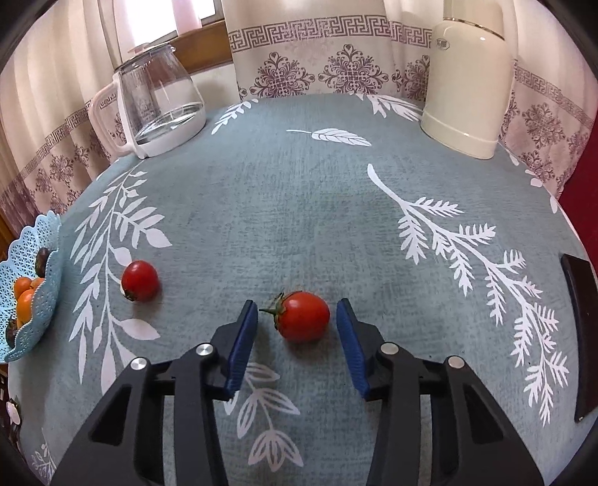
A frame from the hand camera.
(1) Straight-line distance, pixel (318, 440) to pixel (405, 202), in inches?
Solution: 6.9 in
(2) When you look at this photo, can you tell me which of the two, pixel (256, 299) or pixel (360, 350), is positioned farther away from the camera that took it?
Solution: Pixel (256, 299)
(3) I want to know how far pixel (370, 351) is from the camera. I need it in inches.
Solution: 3.0 in
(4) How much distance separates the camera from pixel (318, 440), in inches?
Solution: 3.2 in
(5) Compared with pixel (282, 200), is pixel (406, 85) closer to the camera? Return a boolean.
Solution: False
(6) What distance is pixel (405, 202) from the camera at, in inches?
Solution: 6.7 in
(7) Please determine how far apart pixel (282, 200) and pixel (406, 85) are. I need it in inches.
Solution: 17.9 in
